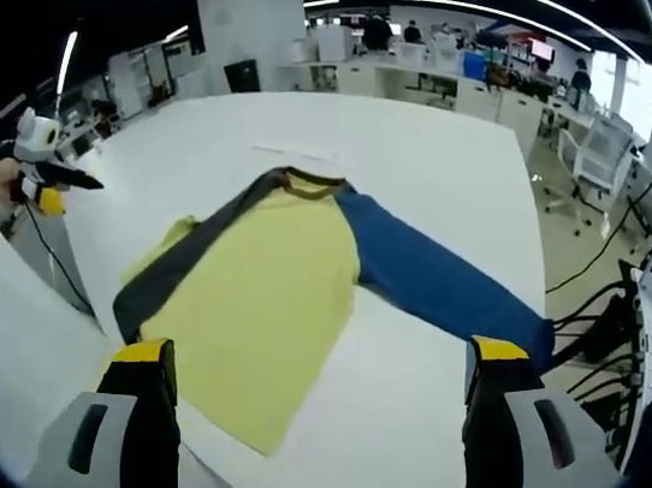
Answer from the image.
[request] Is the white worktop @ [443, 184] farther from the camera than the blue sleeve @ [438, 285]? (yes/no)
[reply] yes
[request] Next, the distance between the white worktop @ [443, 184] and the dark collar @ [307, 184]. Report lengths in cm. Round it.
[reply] 28
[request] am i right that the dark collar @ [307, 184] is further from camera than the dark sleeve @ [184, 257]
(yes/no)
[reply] yes
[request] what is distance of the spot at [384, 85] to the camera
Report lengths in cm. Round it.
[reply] 220
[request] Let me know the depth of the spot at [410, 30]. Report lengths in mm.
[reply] 4049
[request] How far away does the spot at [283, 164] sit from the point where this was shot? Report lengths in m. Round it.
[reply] 0.57
